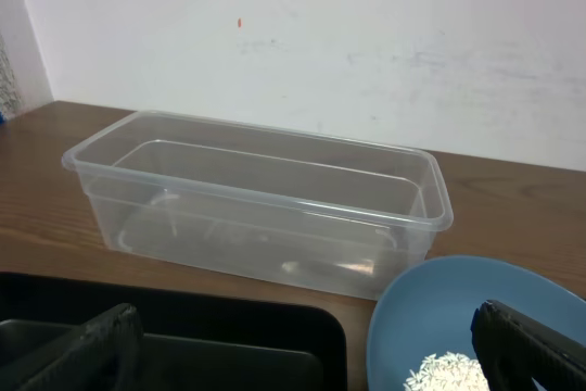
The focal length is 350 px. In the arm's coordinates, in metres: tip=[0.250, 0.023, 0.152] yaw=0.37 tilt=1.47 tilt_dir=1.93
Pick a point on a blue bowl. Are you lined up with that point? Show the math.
Blue bowl: pixel (448, 315)
Spot straight below the gripper: below the picture
Offset right in the picture ≈ 0.122 m
Offset up in the picture ≈ 0.118 m
Picture right, in the arm's axes = (cos(yaw), sin(yaw)) = (cos(0.37), sin(0.37)) = (0.932, 0.362)
Picture up, in the arm's axes = (-sin(yaw), cos(yaw)) = (-0.362, 0.932)
Move = offset right × picture right + offset up × picture up = 0.122 × (0.932, 0.362) + 0.118 × (-0.362, 0.932) = (0.071, 0.154) m
Target = tip + move = (0.250, 0.023) + (0.071, 0.154) = (0.321, 0.177) m
Distance to move = √(0.071² + 0.154²) = 0.170 m
Lined up (within 0.02 m)? 0.170 ≥ 0.02, so no
